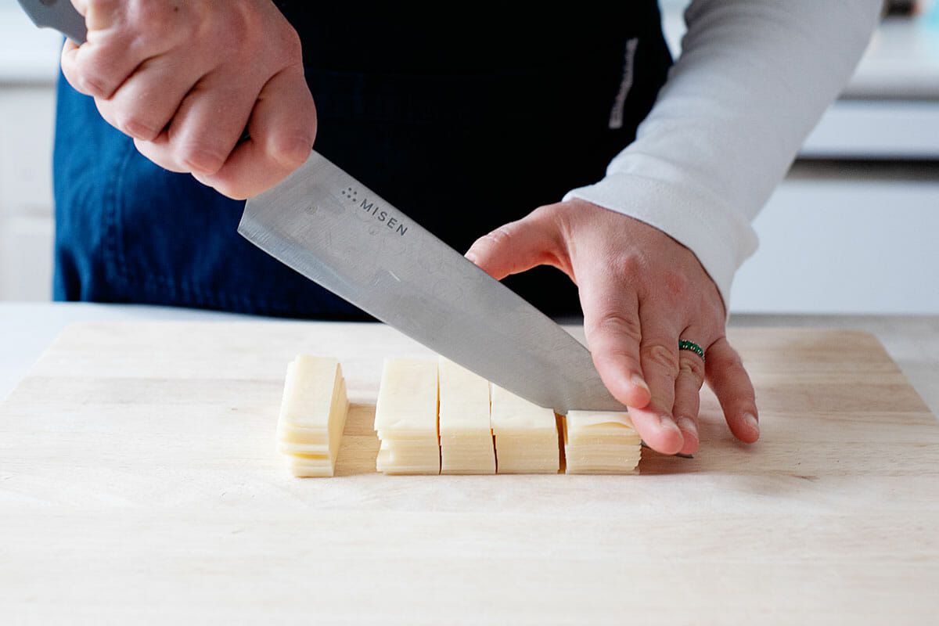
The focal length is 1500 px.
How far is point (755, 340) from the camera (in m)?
0.723
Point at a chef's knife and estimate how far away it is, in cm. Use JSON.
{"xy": [419, 285], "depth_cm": 61.0}
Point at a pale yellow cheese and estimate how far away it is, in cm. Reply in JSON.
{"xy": [311, 415], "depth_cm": 60.0}
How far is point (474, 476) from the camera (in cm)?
60.4
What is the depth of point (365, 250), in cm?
60.4
